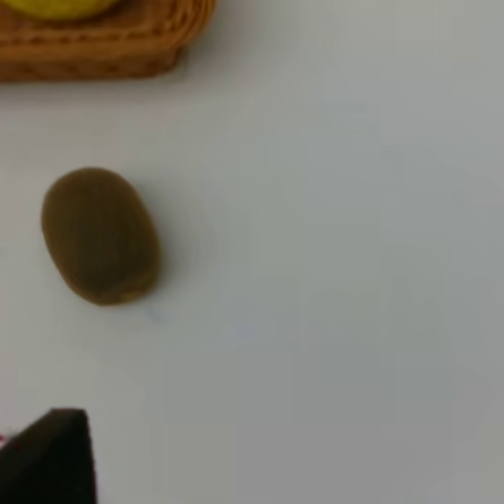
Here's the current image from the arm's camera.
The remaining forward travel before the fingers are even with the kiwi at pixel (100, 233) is 8.9in.
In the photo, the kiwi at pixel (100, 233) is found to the left of the gripper.
